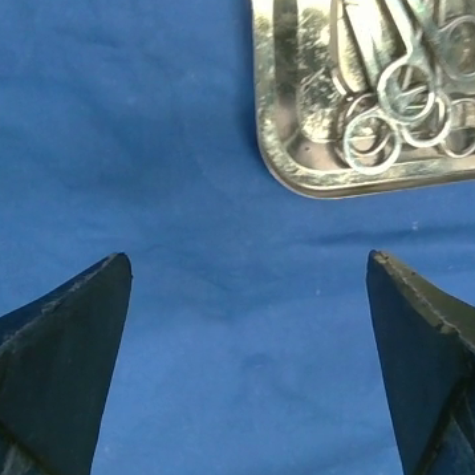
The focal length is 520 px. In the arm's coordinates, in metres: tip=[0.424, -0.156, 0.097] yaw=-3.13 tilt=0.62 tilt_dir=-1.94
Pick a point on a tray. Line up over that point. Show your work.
Tray: pixel (276, 49)
Going straight down, the gripper lands at: (211, 186)
Offset right in the picture ≈ 0.028 m
Offset up in the picture ≈ 0.056 m
Picture right, in the arm's axes = (cos(yaw), sin(yaw)) = (cos(-3.13), sin(-3.13)) = (-1.000, -0.012)
Picture up, in the arm's axes = (-sin(yaw), cos(yaw)) = (0.012, -1.000)
Move = offset right × picture right + offset up × picture up = 0.028 × (-1.000, -0.012) + 0.056 × (0.012, -1.000) = (-0.027, -0.056) m
New position = tip + move = (0.424, -0.156) + (-0.027, -0.056) = (0.397, -0.212) m
Length of the move = √((-0.027)² + (-0.056)²) = 0.062 m
Lined up already (within 0.02 m)? 0.062 ≥ 0.02, so no
